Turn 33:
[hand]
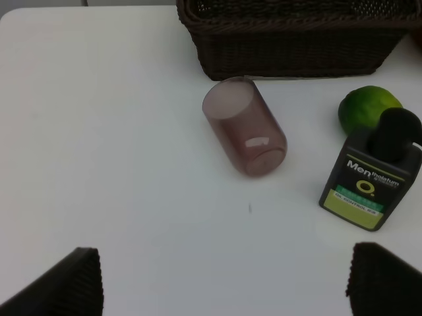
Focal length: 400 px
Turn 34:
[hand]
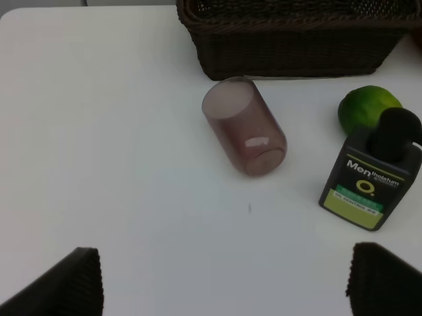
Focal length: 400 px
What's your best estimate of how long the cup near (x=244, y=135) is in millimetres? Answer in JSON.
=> {"estimate_mm": 112}
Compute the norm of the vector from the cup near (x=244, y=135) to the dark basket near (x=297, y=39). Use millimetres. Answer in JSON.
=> {"estimate_mm": 149}
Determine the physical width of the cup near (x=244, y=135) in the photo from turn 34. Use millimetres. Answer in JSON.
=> {"estimate_mm": 57}
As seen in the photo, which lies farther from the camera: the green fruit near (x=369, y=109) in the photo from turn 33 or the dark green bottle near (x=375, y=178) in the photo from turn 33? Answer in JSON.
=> {"estimate": "green fruit"}
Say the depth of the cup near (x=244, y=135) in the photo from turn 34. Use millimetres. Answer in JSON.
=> {"estimate_mm": 405}
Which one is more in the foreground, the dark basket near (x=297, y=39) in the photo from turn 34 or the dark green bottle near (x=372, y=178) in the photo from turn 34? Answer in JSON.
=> {"estimate": "dark green bottle"}
